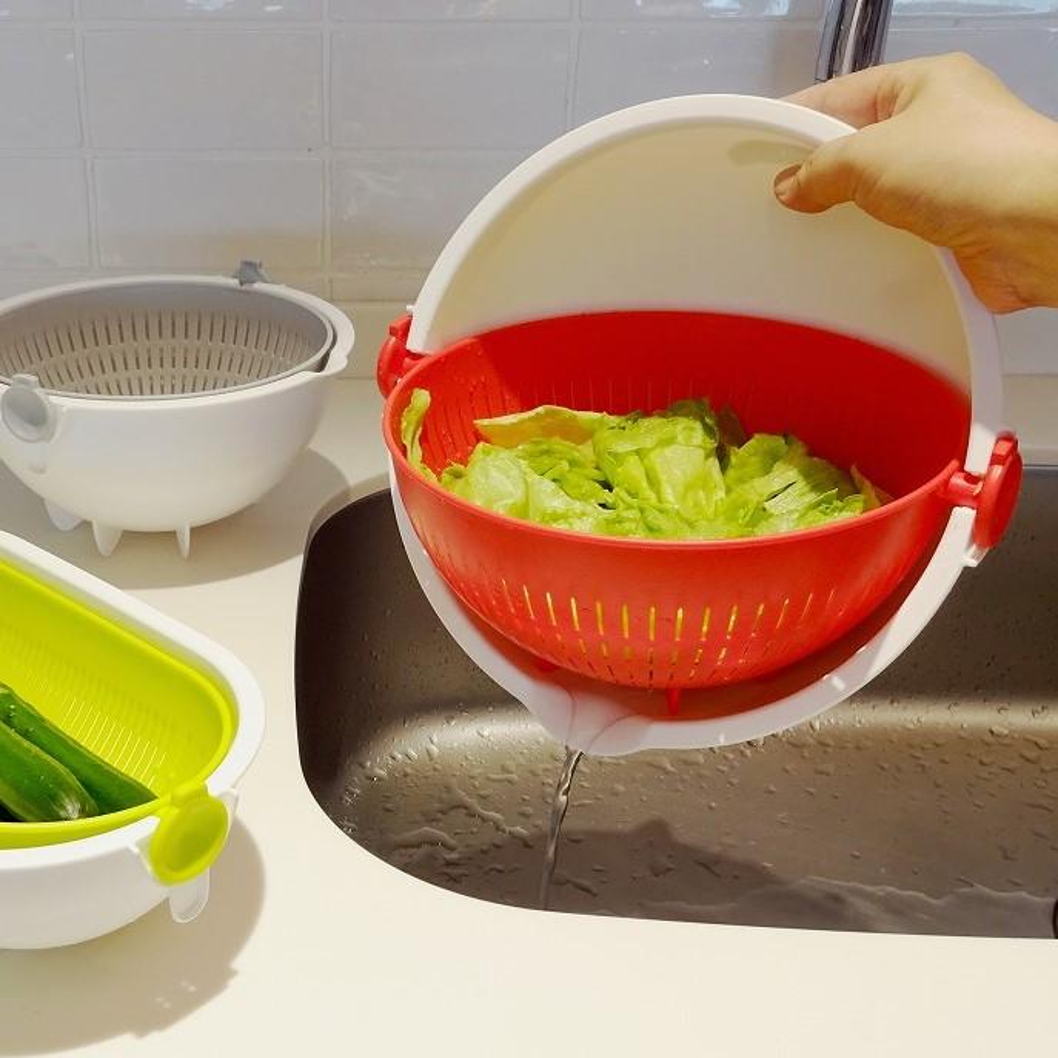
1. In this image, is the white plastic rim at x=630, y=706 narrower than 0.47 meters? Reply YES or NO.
YES.
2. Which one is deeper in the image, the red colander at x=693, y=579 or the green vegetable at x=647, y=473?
The green vegetable.
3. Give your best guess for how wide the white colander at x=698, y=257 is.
0.249 meters.
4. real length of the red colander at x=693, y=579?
0.228 meters.
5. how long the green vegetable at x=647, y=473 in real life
0.192 meters.
